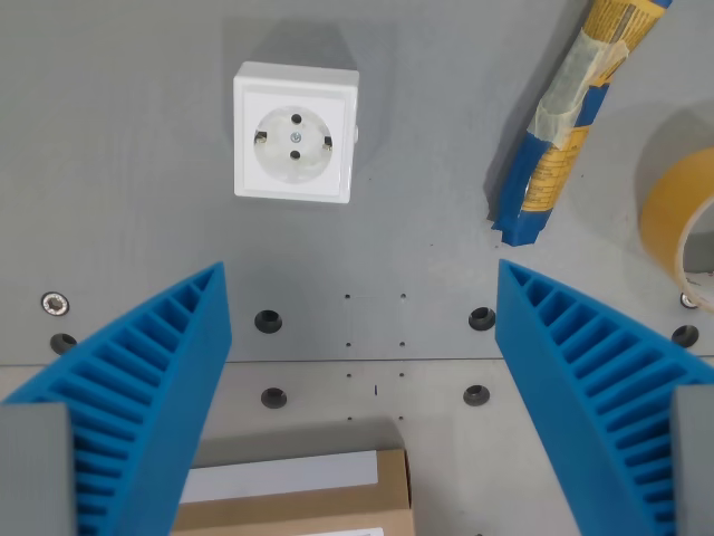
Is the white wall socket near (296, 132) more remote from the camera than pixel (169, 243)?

no

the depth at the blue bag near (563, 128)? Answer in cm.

35.4 cm

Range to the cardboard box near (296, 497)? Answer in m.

0.456 m

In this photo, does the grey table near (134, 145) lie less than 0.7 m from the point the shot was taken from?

yes

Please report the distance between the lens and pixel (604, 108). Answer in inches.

15.1 in

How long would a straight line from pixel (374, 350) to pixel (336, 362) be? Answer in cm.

2.7 cm

